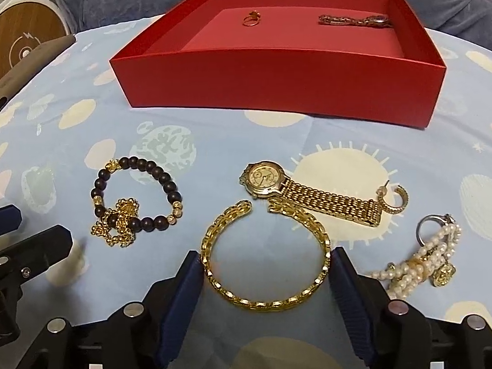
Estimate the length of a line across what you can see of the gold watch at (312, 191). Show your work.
True size ~ 9.3 cm
Edge pixels: (239, 178), (403, 209)
Apparent size = sqrt((403 - 239)**2 + (209 - 178)**2) = 167 px
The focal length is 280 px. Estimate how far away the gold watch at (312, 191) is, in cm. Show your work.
Depth = focal length * true size / apparent size = 280 * 9.3 / 167 = 15.6 cm
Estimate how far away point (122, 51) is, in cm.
19.4
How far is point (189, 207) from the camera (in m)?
0.153
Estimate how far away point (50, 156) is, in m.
0.197
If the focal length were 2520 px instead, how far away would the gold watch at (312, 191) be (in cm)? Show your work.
Depth = focal length * true size / apparent size = 2520 * 9.3 / 167 = 140.3 cm
